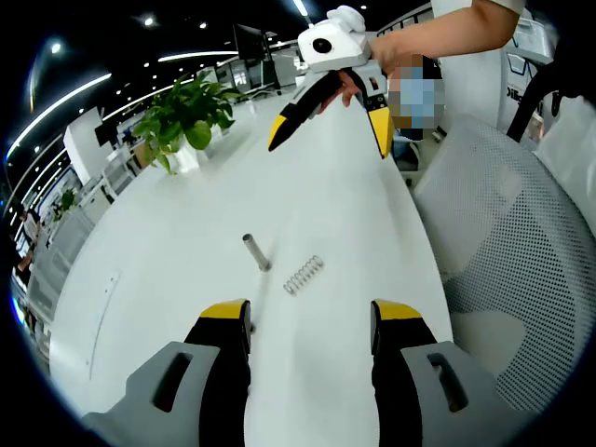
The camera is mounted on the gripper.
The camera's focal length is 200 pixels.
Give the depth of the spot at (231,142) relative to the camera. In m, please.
0.663 m
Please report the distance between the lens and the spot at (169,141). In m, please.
0.423 m
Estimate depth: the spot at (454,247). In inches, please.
7.7 in
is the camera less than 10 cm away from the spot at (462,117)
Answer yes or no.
No
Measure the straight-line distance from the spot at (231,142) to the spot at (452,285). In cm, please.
75.9 cm
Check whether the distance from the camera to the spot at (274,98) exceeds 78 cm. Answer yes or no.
Yes
